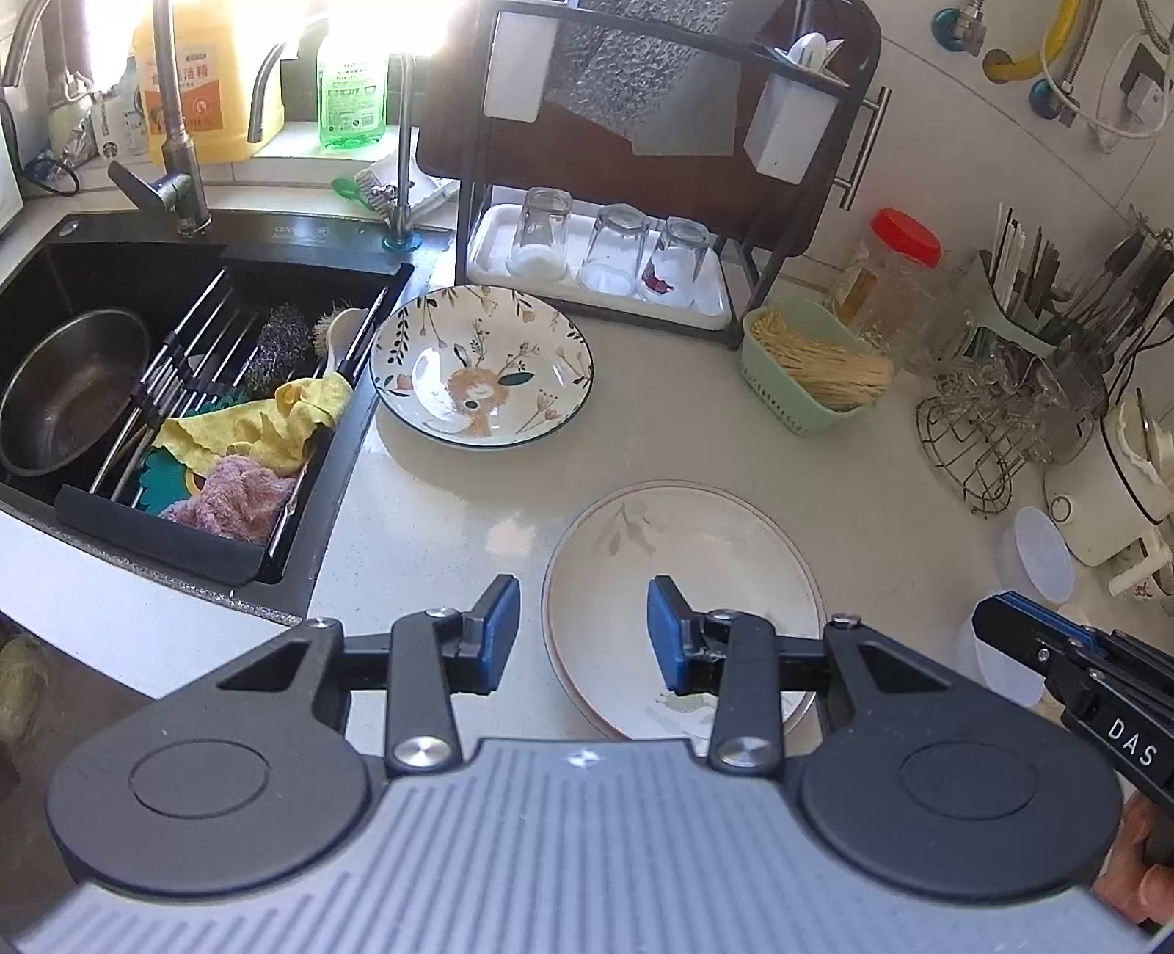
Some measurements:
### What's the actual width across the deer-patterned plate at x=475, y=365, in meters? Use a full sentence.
The real-world width of the deer-patterned plate at x=475, y=365 is close to 0.181 meters.

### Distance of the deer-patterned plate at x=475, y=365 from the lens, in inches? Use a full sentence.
The estimated depth of the deer-patterned plate at x=475, y=365 from the camera is 17.8 inches.

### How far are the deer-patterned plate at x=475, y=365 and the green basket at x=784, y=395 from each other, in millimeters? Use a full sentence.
The green basket at x=784, y=395 lies at a distance from the deer-patterned plate at x=475, y=365 of about 271 millimeters.

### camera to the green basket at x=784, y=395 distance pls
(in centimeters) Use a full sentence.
The green basket at x=784, y=395 is at a depth of 46.7 centimeters.

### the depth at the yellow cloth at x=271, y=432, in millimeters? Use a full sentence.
Seen from the camera, the yellow cloth at x=271, y=432 lies at a depth of 422 millimeters.

